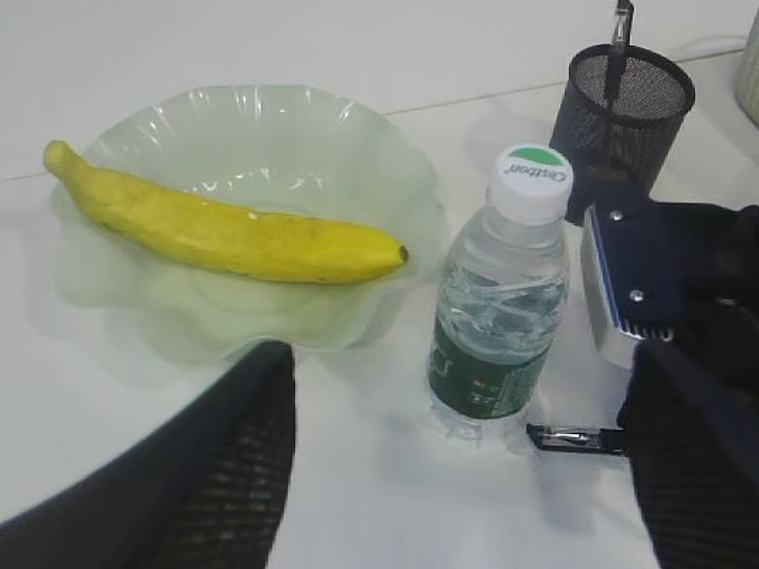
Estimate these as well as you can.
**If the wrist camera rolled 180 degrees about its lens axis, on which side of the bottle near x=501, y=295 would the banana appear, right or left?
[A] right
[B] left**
[A]

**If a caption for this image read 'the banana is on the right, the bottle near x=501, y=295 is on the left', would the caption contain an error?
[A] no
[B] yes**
[B]

